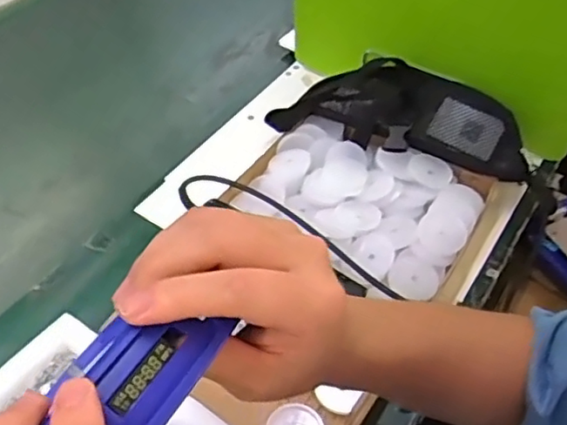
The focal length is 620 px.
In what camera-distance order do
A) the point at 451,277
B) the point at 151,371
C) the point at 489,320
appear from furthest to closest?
the point at 451,277, the point at 489,320, the point at 151,371

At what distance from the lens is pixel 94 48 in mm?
1180

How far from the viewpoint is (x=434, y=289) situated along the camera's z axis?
2.101 ft

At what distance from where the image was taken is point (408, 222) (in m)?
0.69

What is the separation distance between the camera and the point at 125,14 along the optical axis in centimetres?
119.6

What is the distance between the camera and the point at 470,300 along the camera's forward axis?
25.74 inches

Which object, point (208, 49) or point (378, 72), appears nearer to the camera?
point (378, 72)

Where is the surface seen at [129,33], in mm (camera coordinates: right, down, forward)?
(-307, -356, 1218)

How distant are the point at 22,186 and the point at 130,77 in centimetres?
55.7

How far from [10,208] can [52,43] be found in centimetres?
50.2

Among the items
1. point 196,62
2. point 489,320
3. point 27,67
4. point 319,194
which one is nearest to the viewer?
point 489,320

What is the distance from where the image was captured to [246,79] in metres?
0.92

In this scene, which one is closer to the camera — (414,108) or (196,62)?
(414,108)

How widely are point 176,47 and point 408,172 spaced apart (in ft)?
2.42

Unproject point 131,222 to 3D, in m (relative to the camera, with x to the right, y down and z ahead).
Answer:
(-0.180, 0.012, 0.726)

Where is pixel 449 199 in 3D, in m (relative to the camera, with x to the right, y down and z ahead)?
(0.188, -0.015, 0.702)

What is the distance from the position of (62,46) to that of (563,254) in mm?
913

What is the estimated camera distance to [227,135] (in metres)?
0.81

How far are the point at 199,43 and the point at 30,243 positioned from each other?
71.7 cm

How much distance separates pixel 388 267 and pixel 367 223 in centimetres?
6.2

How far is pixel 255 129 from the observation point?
0.82 meters

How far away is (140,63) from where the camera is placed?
126.0cm

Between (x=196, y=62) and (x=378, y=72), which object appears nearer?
(x=378, y=72)
